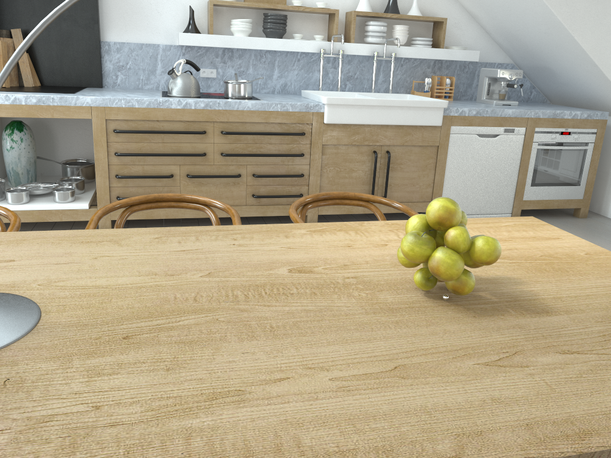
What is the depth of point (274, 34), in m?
4.467
